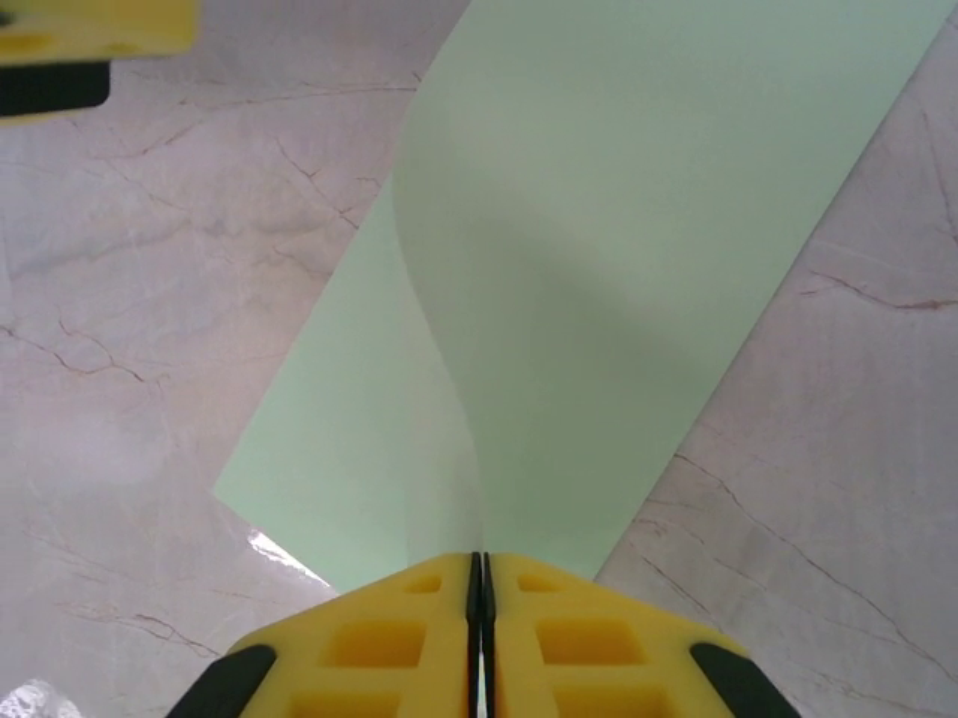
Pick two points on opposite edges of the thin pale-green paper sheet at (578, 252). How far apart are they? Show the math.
True size ~ 9.8 cm
Opposite edges: (401, 142), (735, 351)
Size in pixels = sqrt((735 - 401)**2 + (351 - 142)**2) = 394 px
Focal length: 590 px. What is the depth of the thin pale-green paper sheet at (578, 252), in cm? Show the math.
Depth = focal length * true size / size in pixels = 590 * 9.8 / 394 = 14.7 cm
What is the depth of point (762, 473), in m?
0.13
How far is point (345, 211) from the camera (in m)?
0.16
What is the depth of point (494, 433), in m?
0.14
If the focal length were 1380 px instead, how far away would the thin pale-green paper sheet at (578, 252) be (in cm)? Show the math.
Depth = focal length * true size / size in pixels = 1380 * 9.8 / 394 = 34.3 cm
